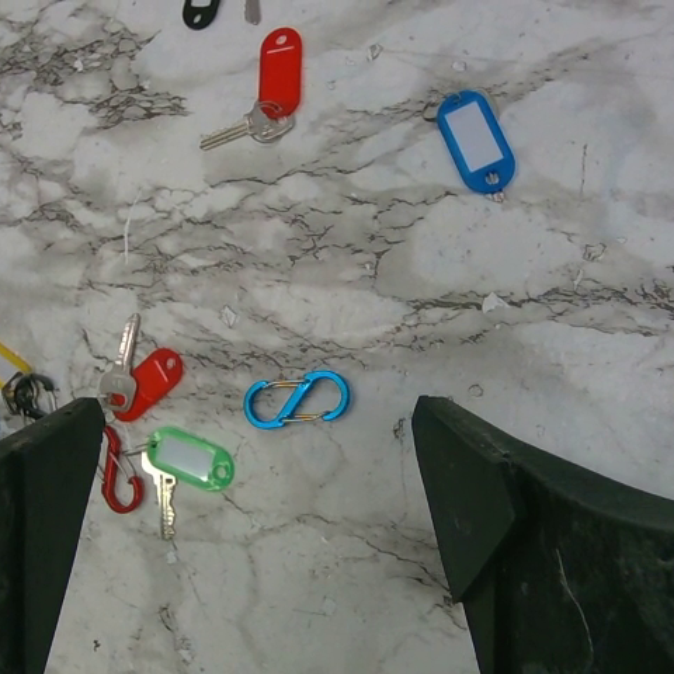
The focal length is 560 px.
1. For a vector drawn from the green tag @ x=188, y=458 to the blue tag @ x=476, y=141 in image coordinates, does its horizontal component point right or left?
Right
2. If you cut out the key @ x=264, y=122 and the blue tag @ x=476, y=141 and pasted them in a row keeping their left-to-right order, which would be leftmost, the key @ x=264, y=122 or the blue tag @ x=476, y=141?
The key
